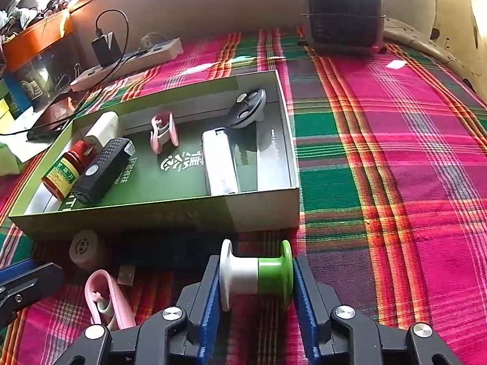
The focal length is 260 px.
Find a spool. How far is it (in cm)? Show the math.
Position in the image: (241, 276)
Opposite edges: (219, 275), (293, 275)
Apparent size = 293 − 219 = 74 px
Real size ≈ 3.0 cm
Distance = focal length × real size / apparent size = 260 × 3.0 / 74 = 10.5 cm
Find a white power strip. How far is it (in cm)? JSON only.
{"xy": [163, 52], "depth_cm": 40.0}
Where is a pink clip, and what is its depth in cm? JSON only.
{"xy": [163, 132], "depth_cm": 22.4}
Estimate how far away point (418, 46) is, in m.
0.334
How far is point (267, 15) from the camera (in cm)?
45.9
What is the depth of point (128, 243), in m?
0.148
